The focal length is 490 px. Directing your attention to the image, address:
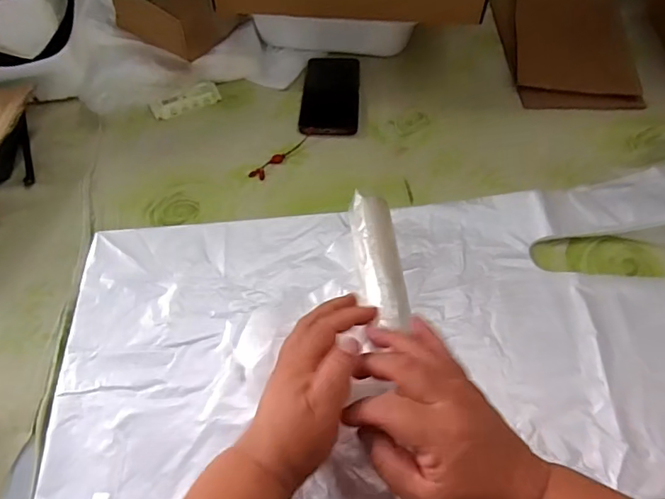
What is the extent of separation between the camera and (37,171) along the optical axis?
0.600 m

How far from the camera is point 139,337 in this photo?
468 millimetres

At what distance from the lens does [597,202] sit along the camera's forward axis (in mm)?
549

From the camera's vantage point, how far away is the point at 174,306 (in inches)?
19.18

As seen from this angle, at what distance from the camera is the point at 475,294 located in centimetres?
49.5

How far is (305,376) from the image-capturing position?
13.87 inches

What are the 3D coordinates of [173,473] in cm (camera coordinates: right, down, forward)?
(-13.1, 18.5, 39.8)

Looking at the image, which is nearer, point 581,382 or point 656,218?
point 581,382

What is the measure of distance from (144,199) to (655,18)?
0.757 metres

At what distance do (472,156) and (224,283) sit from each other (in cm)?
33.8

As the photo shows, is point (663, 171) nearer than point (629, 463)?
No

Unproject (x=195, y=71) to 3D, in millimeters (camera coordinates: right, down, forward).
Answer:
(-195, -253, 688)

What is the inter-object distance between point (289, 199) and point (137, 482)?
32.6 centimetres

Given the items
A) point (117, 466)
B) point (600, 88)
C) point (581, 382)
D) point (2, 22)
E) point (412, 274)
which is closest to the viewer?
point (117, 466)

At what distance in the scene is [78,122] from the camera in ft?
2.119

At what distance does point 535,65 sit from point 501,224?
29.3 centimetres

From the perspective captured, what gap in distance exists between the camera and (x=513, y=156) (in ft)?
1.985

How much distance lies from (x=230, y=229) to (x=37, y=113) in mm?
363

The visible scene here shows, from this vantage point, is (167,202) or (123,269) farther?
(167,202)

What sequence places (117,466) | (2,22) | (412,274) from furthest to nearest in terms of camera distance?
(2,22) → (412,274) → (117,466)

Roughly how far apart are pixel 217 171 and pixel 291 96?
0.535 feet

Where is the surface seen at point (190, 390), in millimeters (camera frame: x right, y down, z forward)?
(-129, 127, 438)

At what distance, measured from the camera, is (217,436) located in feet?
1.358
